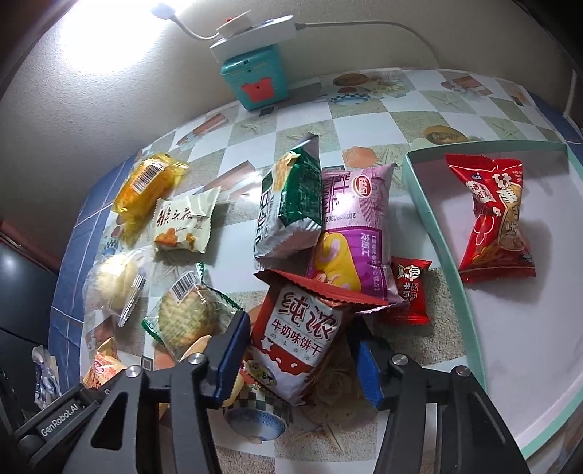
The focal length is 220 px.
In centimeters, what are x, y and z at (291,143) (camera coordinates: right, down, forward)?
(-0.4, -11.9, 21.4)

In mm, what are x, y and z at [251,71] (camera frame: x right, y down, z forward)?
(-57, -237, 209)

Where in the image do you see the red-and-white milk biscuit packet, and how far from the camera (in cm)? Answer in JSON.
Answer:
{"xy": [298, 339], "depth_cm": 9.7}

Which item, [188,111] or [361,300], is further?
[188,111]

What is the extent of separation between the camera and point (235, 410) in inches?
4.91

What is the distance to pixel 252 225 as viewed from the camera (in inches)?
7.18

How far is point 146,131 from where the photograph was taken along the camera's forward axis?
13.08 inches

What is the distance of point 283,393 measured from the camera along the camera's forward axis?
97 mm

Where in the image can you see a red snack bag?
(496, 219)

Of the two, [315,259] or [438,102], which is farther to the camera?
[438,102]

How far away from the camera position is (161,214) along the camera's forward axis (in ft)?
0.647

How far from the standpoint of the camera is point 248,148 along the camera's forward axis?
23.2cm

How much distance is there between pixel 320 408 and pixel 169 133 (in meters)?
0.468

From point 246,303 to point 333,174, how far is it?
0.355ft

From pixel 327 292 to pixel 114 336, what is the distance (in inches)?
9.76

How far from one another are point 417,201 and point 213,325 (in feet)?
0.546

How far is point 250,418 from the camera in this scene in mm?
120

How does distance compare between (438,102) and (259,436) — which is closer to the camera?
(259,436)

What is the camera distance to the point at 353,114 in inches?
8.32
